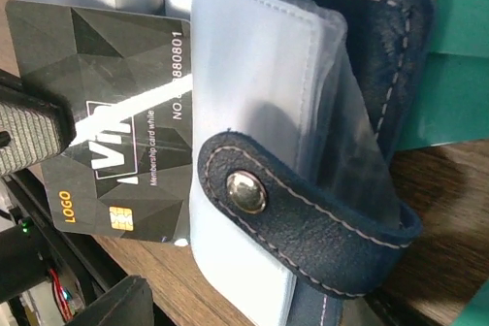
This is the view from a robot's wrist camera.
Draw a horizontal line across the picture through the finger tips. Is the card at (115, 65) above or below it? above
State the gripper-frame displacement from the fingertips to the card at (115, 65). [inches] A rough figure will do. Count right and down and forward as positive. [-2, -2, 2]
